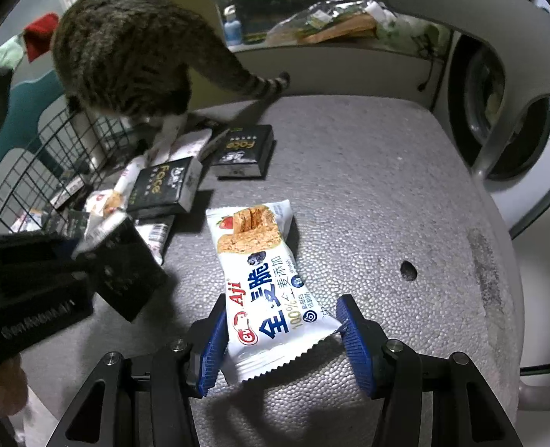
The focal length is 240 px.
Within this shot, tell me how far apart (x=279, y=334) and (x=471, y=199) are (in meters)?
0.216

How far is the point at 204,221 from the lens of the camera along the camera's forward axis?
0.197 m

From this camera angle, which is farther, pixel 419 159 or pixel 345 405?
pixel 419 159

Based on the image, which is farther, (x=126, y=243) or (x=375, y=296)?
(x=375, y=296)

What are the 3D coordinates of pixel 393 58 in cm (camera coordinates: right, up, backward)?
(39.3, 57.1, -58.3)

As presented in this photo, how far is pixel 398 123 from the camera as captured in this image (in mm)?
231

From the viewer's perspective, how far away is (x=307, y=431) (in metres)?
0.105

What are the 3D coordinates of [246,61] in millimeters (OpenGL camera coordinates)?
(-106, 571, -686)

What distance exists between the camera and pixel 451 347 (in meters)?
0.114

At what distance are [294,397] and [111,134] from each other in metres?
0.456

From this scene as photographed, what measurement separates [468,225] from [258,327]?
0.194 meters

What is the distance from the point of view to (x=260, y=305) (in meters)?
0.099

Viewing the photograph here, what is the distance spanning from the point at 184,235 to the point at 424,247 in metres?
0.198

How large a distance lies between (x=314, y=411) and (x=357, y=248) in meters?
0.118

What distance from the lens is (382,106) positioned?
9.88 inches

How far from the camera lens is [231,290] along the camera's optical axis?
105 mm

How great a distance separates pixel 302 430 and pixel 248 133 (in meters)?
0.249

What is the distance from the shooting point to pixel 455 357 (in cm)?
5.5

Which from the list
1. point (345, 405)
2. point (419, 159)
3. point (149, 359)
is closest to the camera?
point (149, 359)

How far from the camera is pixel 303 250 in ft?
0.561

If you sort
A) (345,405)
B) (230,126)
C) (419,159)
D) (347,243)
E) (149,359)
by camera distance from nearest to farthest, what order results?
(149,359)
(345,405)
(347,243)
(419,159)
(230,126)

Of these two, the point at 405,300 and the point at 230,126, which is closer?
the point at 405,300

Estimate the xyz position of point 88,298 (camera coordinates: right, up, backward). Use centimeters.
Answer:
(-10.6, -4.0, -9.7)
